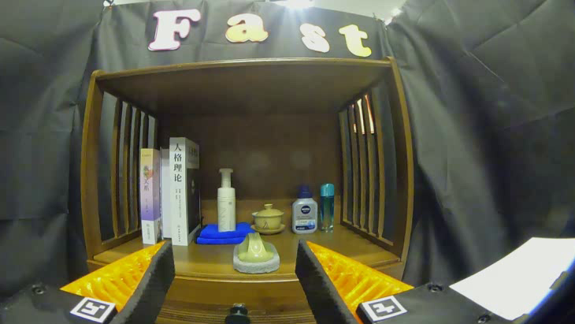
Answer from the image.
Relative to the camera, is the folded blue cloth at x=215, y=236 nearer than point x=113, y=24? yes
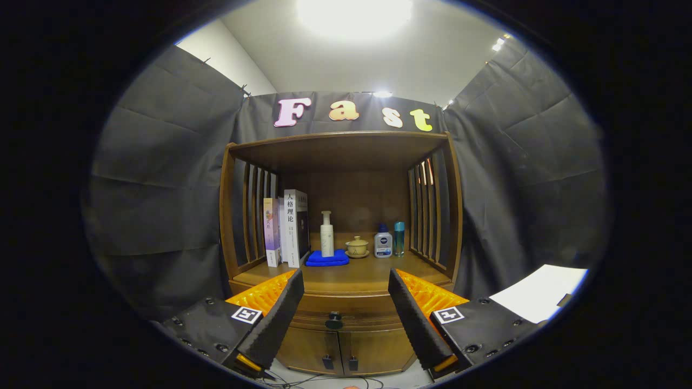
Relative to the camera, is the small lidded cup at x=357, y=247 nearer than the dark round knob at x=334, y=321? no
